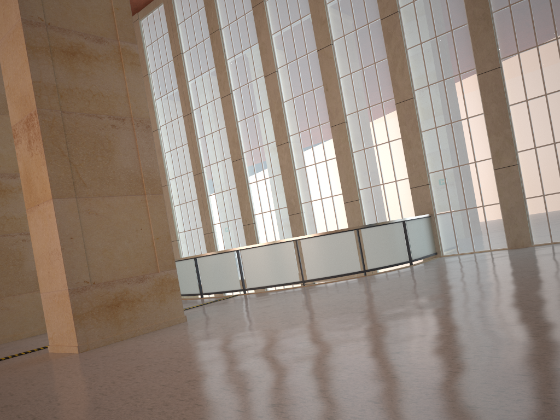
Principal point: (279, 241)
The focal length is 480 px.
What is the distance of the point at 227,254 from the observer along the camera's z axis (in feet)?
60.1

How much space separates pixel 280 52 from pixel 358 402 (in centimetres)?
2163

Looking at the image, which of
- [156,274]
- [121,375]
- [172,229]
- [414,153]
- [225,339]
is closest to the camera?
[121,375]

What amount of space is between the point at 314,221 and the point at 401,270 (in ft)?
23.6

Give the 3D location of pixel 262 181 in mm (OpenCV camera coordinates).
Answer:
(-924, -3115, 25166)

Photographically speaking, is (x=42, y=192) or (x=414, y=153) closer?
(x=42, y=192)

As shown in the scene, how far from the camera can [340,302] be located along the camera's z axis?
11.7m

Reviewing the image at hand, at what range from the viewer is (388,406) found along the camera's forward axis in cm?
445

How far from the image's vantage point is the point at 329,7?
2145cm

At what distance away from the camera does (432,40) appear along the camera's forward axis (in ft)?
61.3

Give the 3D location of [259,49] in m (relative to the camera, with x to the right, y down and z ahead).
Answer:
(-1.02, -9.58, 24.12)

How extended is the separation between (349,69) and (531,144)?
8.26 meters

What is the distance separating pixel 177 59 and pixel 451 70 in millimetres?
16401

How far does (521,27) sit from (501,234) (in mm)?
7218

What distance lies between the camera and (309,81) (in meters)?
22.6

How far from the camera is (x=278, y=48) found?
23544 mm

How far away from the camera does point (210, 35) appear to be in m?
26.2

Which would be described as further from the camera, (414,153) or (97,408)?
(414,153)

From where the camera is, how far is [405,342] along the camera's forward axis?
671cm

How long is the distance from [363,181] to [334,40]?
20.9 feet

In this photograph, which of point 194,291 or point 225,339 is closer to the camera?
point 225,339

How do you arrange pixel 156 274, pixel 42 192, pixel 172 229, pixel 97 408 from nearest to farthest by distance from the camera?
pixel 97 408 → pixel 42 192 → pixel 156 274 → pixel 172 229

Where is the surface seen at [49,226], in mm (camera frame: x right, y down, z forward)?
(-5296, -346, 11118)
